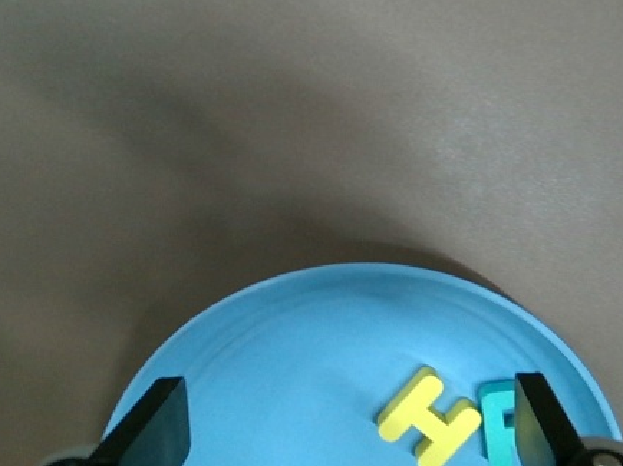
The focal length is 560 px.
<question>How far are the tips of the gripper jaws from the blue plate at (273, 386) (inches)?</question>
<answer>2.5</answer>
